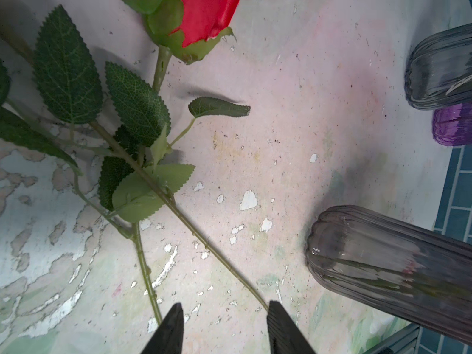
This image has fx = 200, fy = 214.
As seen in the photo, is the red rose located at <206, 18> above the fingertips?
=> yes
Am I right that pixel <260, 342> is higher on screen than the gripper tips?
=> no
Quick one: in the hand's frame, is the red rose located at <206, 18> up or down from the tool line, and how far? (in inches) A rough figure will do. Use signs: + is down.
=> -5
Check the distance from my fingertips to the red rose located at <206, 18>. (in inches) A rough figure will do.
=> 6
